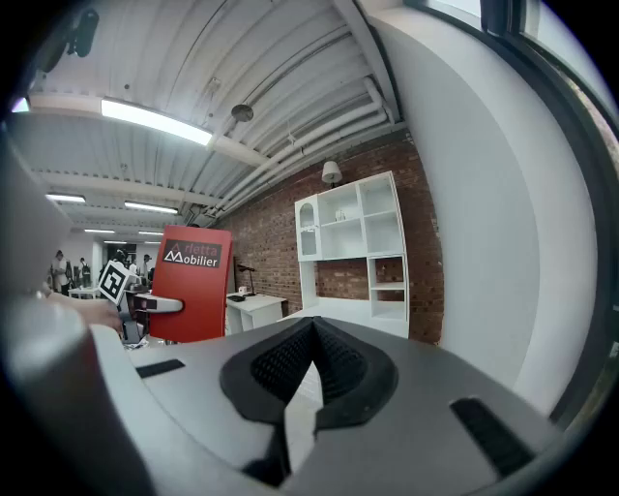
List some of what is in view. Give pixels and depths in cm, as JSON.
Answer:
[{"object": "book", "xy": [191, 281], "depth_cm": 25.3}]

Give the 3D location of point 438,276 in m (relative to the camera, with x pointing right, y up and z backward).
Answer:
(1.083, -0.243, -1.014)

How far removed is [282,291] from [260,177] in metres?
1.746

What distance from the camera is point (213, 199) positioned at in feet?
10.149

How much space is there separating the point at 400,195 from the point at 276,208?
5.716ft

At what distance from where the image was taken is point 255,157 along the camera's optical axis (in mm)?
1859

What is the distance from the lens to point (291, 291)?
2.011m

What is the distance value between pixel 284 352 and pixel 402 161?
1691 mm

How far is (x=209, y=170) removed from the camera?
2110 millimetres

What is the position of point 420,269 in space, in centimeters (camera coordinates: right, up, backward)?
(95.3, -19.0, -111.4)

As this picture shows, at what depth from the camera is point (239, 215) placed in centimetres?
299.4

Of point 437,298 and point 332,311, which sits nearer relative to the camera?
point 437,298

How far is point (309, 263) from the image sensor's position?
64.17 inches

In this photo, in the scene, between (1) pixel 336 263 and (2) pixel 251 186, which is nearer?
(1) pixel 336 263

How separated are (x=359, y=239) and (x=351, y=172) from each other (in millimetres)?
769

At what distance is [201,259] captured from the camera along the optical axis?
0.274 metres

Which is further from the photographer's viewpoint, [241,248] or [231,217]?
[231,217]

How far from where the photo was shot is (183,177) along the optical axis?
2.128m
